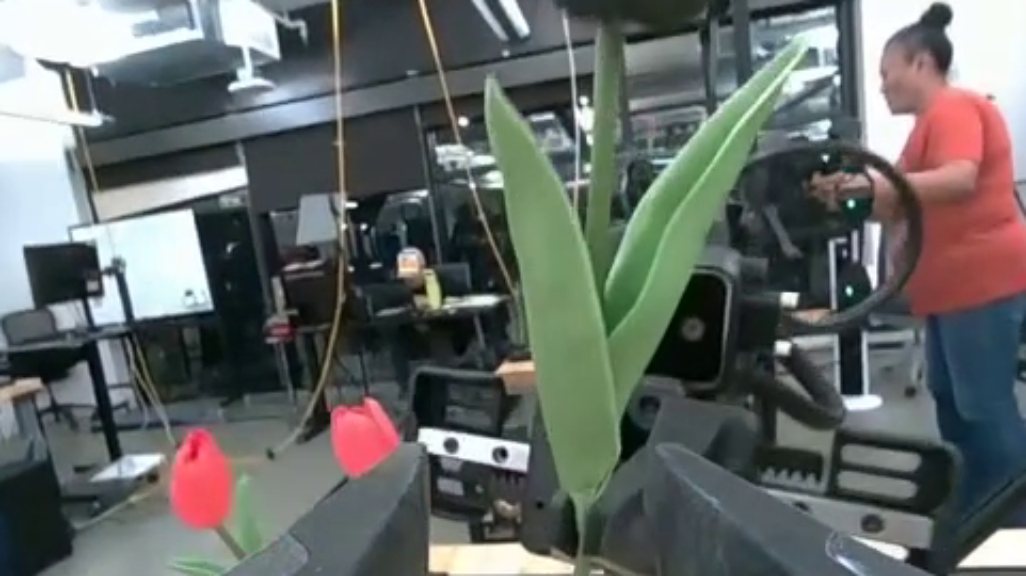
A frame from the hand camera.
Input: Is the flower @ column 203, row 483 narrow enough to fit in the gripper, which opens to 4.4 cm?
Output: Yep
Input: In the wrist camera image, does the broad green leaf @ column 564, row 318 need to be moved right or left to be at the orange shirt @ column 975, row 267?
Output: Right
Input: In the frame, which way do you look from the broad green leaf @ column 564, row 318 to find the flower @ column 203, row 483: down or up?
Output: Down
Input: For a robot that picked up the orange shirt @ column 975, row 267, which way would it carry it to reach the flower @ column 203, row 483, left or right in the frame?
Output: Left
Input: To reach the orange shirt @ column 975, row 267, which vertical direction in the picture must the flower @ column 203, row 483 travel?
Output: Up
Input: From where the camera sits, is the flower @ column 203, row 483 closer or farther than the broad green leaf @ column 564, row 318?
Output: Farther
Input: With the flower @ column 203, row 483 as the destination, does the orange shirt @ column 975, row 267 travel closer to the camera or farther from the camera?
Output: Closer
